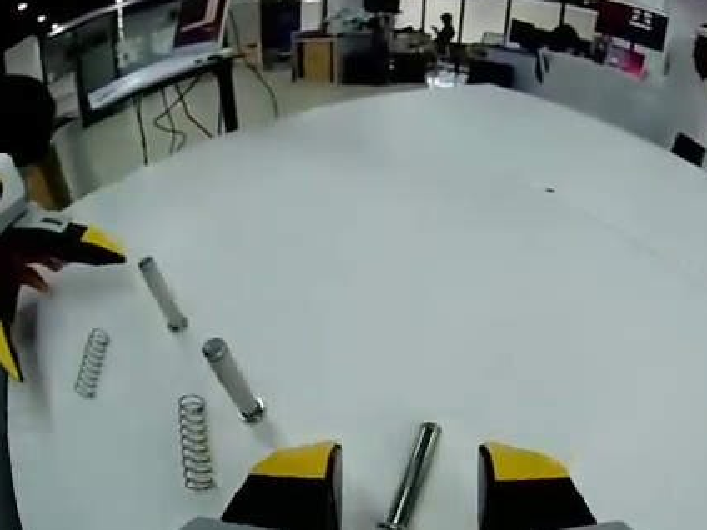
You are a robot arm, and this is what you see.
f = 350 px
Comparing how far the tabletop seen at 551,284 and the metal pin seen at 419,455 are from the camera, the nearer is the metal pin.
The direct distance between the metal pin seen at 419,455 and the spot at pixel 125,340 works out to 8.7 in.
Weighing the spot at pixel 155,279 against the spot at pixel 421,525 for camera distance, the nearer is the spot at pixel 421,525.
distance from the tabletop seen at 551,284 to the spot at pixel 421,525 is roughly 7.9 in
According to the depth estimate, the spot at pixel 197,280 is 10.7 in from the camera.
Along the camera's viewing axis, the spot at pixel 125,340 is 8.8 in out.
